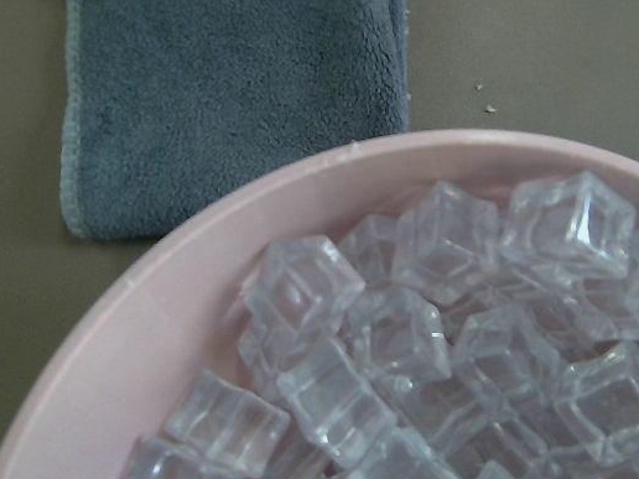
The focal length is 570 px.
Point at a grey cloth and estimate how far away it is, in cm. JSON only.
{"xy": [230, 69], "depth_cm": 21.7}
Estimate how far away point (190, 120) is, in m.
0.211
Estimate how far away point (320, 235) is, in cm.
15.8
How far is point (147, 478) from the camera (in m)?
0.150
